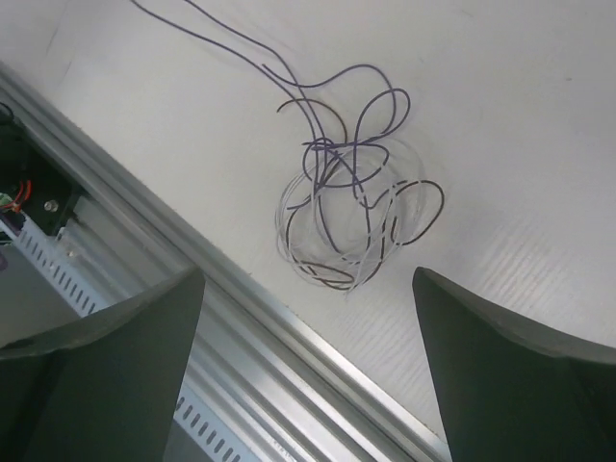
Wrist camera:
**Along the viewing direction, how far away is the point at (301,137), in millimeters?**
327

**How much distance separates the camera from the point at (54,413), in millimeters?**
64

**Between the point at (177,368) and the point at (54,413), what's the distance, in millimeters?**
58

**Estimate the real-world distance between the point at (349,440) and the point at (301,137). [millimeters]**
263

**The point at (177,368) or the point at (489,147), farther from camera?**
point at (489,147)

